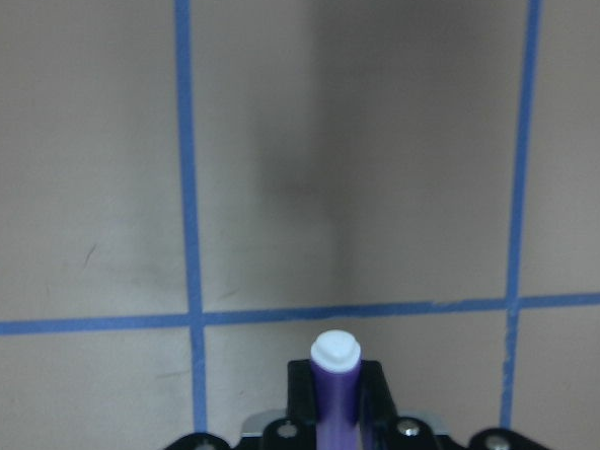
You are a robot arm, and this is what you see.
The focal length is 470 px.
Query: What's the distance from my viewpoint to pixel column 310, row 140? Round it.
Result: About 0.33 metres.
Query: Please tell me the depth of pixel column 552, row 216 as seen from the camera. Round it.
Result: About 0.36 metres.
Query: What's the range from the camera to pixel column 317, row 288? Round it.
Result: About 0.35 metres.
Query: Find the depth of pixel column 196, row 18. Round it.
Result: About 0.31 metres.
